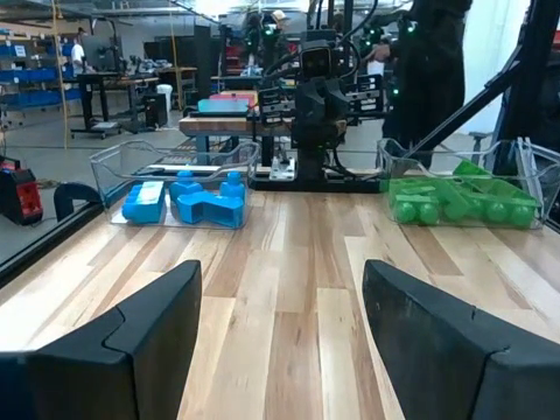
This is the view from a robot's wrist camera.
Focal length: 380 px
Seen from the camera, the point at [497, 295] lies at a depth of 0.429 m.
In this image, the depth of the point at [107, 27] is roughly 4.585 m.
Checking the point at [117, 323] against the point at [349, 387], the one with less depth is the point at [117, 323].
The estimated depth of the point at [431, 174] from the camera is 0.636 m.
Measured from the camera, the closer of the point at [174, 114] and the point at [211, 172] is the point at [211, 172].
